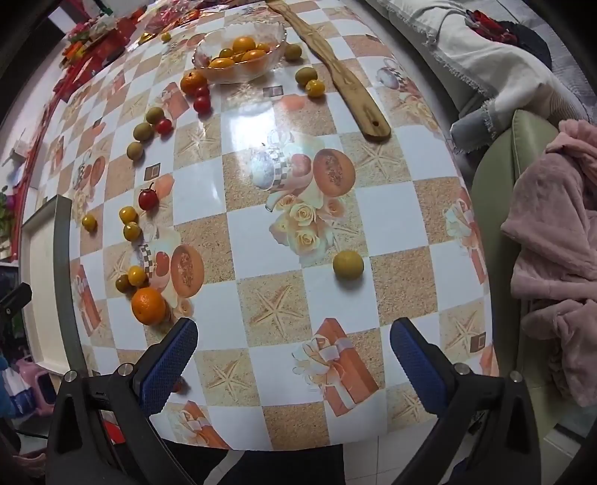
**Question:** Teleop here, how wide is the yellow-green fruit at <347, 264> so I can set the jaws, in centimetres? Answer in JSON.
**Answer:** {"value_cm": 2.7}

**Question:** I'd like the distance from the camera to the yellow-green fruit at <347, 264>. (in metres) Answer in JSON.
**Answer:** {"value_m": 0.183}

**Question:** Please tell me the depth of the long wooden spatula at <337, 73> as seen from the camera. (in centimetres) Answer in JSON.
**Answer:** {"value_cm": 21.4}

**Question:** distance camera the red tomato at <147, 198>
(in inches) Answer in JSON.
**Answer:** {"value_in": 8.3}

